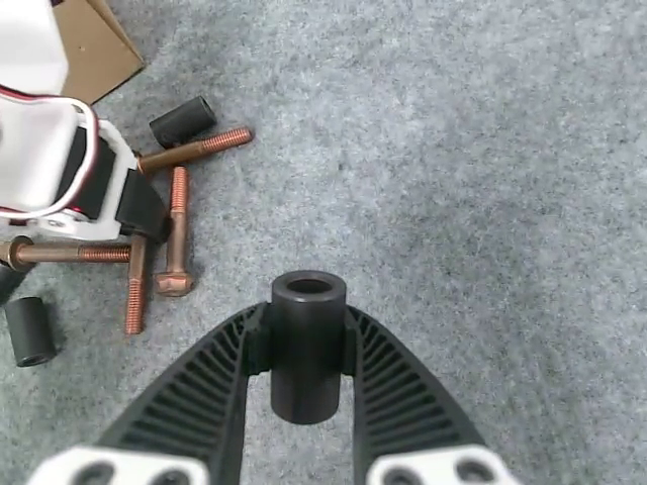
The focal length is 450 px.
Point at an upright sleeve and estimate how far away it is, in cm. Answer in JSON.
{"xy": [305, 349], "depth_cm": 10.9}
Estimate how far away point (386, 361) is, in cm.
10.3
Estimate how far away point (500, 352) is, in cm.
21.9
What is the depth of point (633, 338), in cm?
21.2
